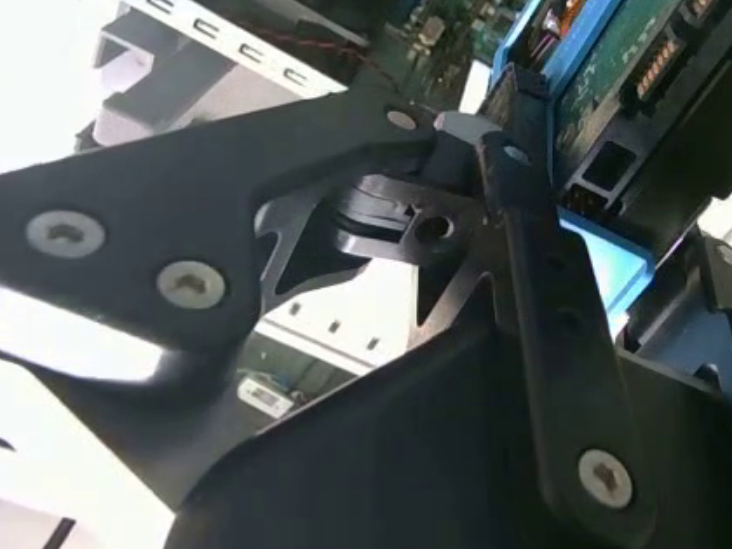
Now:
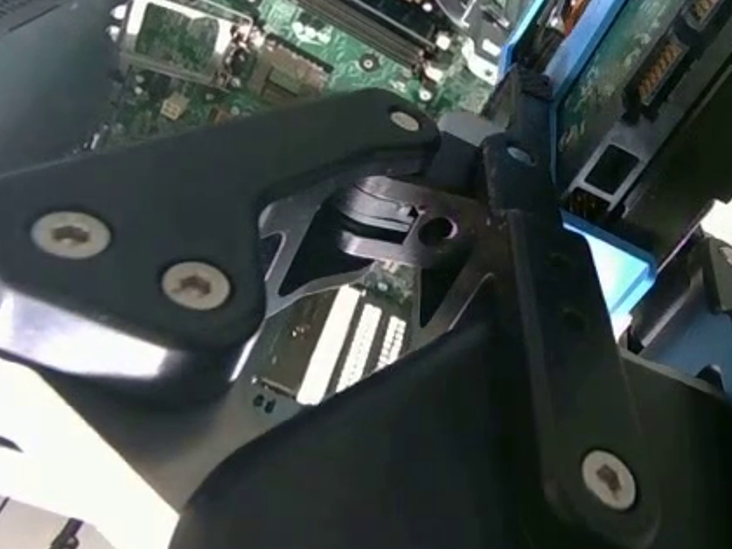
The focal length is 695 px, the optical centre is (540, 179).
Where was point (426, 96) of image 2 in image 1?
out of view
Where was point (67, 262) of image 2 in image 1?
on the gripper
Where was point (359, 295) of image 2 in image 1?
hidden
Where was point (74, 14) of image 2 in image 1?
out of view
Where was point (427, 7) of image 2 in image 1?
out of view
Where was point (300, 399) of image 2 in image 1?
hidden
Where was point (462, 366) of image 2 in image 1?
on the gripper
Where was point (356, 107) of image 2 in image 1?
on the gripper
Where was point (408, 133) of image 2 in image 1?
on the gripper
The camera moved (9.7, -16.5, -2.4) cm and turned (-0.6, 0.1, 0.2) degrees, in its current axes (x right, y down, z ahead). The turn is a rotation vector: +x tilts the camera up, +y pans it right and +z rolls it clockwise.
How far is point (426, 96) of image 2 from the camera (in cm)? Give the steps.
In image 1: out of view, so can't triangulate
Depth ≈ 42.4 cm
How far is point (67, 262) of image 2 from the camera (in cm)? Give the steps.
In image 1: it moves with the camera, so can't triangulate
Depth ≈ 6.2 cm
